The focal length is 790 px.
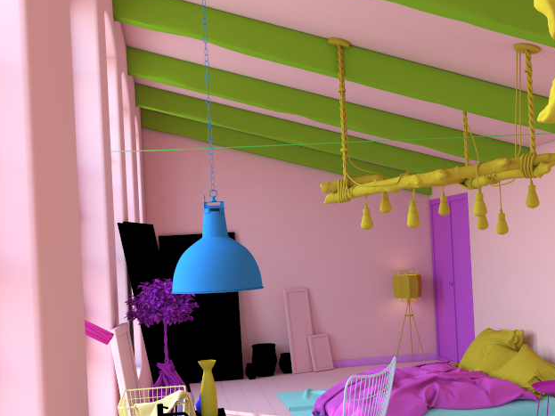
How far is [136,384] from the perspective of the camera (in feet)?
16.8

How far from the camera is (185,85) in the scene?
28.1ft

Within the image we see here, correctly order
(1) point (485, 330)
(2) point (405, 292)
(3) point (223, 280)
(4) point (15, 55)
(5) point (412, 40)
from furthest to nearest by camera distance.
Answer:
(2) point (405, 292), (1) point (485, 330), (5) point (412, 40), (3) point (223, 280), (4) point (15, 55)

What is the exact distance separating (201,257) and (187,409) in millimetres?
829

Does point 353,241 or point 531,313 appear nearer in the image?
point 531,313

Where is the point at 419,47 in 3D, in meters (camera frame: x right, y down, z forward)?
(1.15, -1.30, 6.40)

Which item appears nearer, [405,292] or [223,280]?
[223,280]

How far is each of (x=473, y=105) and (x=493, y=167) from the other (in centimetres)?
121

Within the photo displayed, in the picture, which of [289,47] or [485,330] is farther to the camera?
[485,330]

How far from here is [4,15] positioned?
2375 millimetres

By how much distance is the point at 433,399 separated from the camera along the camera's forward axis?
7.93 m

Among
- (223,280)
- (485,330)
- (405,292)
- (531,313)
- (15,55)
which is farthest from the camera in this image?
(405,292)

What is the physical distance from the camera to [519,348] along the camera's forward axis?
907 cm

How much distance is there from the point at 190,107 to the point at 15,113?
809cm

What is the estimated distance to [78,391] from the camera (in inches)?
122

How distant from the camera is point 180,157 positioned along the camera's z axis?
40.0 feet

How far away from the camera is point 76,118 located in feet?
16.2

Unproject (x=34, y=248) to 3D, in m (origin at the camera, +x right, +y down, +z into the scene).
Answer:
(-0.71, 0.12, 2.35)

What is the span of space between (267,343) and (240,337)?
526 mm

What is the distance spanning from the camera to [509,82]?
6770 mm

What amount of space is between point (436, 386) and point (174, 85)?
13.9ft

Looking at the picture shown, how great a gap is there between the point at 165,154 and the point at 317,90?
421 cm

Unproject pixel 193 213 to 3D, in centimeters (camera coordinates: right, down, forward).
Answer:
(-127, 9, 1216)
